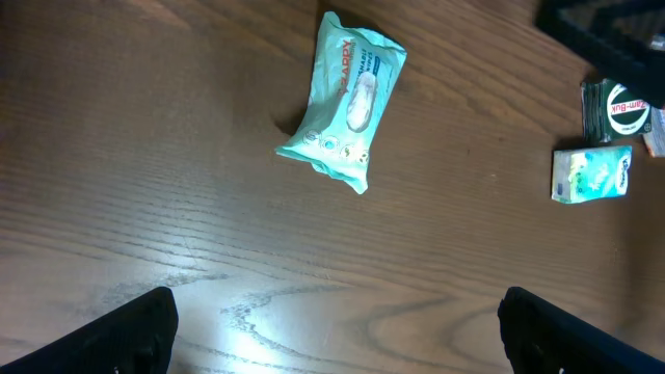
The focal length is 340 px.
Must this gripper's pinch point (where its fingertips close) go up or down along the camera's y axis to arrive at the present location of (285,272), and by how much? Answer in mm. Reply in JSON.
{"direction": "down", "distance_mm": 39}

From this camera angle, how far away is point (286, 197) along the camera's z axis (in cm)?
28.2

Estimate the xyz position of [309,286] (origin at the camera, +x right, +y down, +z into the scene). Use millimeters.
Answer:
(-23, 87, 298)

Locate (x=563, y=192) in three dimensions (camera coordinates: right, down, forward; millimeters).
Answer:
(232, 5, 339)

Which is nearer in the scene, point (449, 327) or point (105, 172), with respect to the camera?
point (105, 172)

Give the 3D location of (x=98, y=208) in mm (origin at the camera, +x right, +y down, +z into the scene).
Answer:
(-174, 15, 246)

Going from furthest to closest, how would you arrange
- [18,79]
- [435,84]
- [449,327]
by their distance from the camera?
1. [449,327]
2. [435,84]
3. [18,79]

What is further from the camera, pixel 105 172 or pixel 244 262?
pixel 244 262

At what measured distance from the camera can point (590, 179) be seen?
1.089 ft

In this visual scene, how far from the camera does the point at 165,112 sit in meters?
0.249

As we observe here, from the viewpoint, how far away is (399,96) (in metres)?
0.295

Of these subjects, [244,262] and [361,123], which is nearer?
[361,123]

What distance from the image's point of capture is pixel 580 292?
39.0cm

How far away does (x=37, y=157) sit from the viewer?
23.1 centimetres

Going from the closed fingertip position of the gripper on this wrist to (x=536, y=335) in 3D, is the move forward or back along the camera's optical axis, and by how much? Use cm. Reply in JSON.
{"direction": "back", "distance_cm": 1.9}

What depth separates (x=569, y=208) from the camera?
14.46 inches

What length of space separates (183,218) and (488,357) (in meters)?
0.345

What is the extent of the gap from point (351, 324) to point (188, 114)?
23.1 centimetres

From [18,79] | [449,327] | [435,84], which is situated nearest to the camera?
[18,79]

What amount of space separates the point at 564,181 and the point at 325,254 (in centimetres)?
25.1

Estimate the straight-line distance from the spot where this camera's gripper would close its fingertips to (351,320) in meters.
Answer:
0.238

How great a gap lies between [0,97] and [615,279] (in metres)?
0.613

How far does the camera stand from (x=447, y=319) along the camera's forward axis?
343mm

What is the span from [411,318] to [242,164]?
219 mm

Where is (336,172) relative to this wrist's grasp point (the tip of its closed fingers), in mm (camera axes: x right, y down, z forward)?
(2, -45, 168)

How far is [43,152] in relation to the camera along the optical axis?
232mm

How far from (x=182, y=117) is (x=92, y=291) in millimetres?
148
